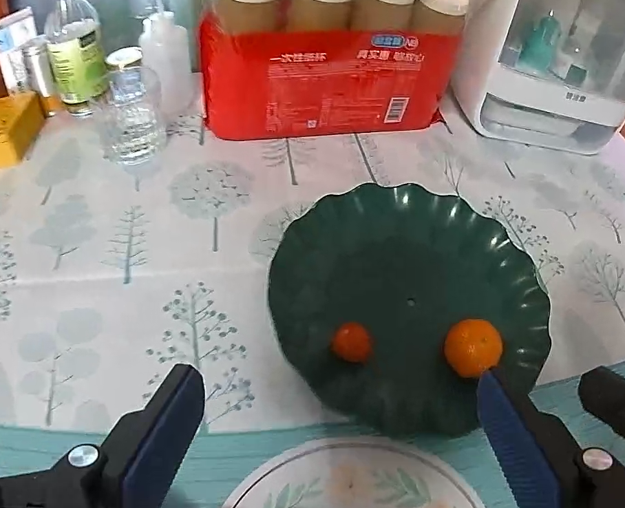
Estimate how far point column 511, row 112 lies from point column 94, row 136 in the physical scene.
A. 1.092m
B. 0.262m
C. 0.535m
C
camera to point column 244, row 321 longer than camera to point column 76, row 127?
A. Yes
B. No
B
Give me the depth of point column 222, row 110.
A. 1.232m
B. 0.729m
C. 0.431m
C
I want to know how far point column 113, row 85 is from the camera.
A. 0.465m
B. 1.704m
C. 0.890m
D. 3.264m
A
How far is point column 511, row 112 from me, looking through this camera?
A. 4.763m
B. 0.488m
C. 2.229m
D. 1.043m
B
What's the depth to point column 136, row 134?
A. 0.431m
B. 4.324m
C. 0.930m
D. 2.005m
A
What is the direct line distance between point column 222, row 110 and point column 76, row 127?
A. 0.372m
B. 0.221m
B
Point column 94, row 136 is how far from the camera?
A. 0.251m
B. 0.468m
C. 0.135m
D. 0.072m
B
